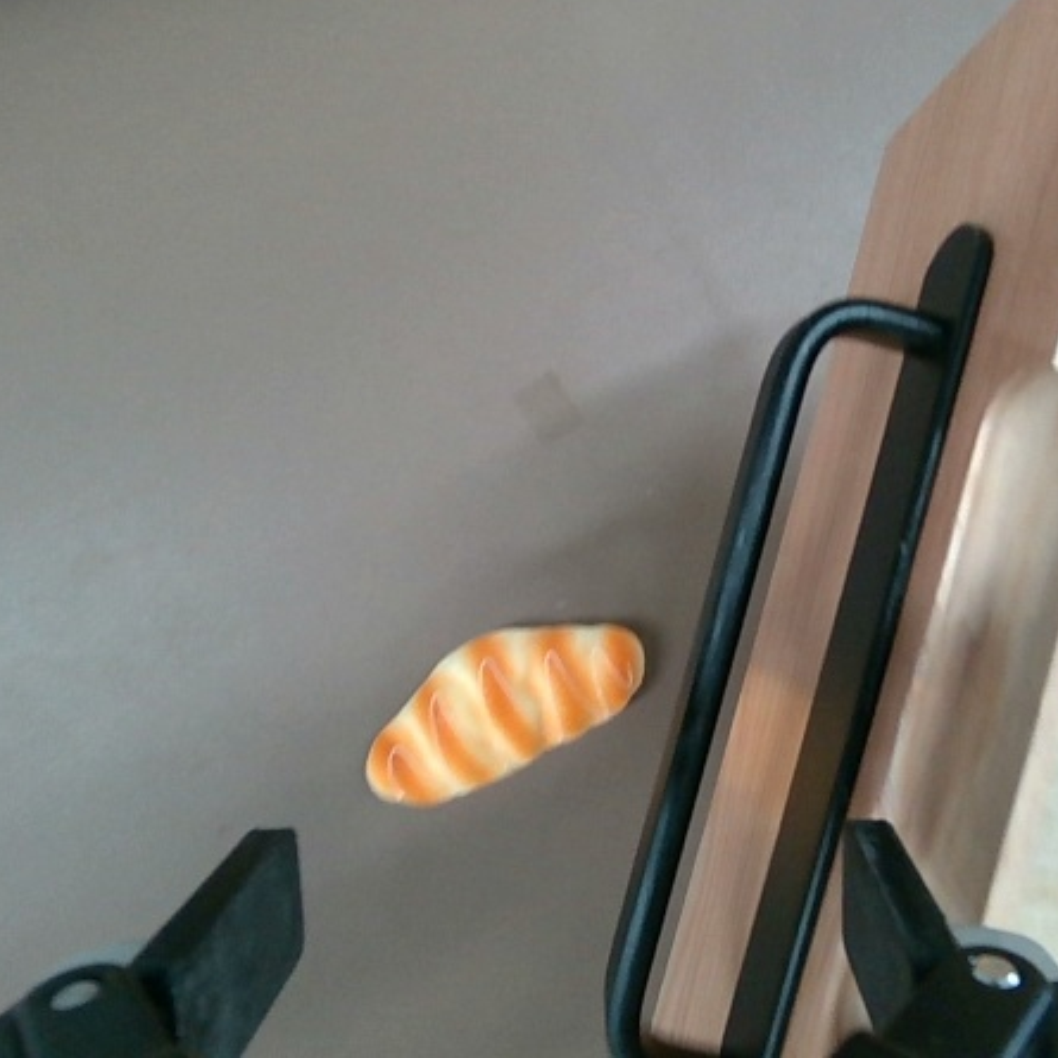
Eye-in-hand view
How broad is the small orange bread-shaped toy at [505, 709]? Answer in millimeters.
60
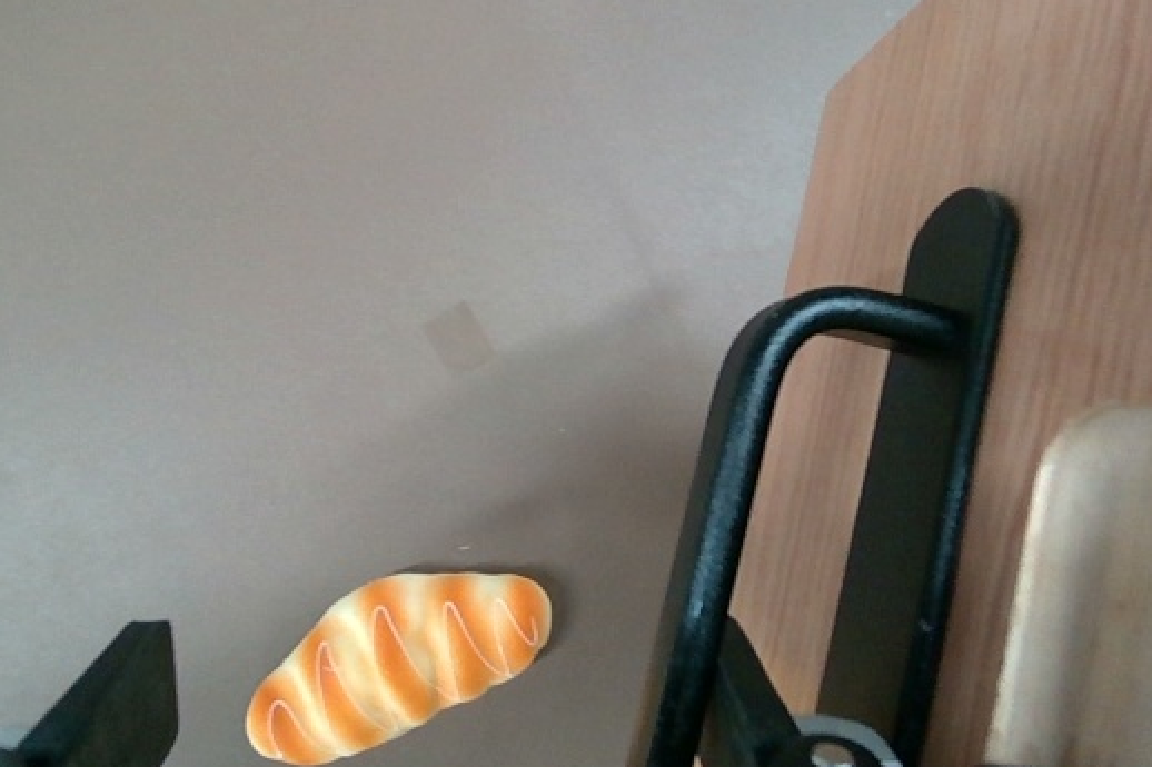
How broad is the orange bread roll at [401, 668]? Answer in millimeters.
58
